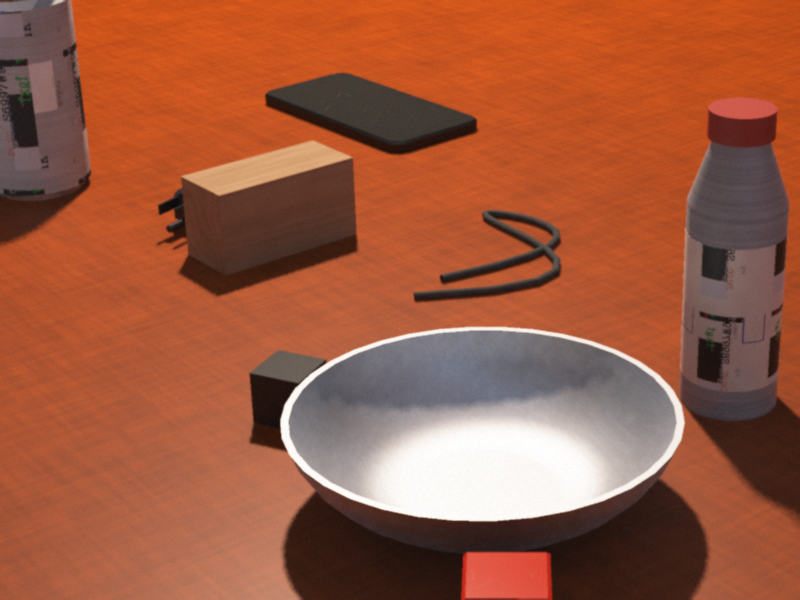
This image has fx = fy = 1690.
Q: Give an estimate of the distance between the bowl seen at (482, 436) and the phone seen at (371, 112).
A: 46.8 centimetres
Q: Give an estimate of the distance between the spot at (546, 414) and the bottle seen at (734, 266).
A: 10.8 centimetres
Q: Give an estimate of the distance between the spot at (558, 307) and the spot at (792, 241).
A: 16.3 centimetres
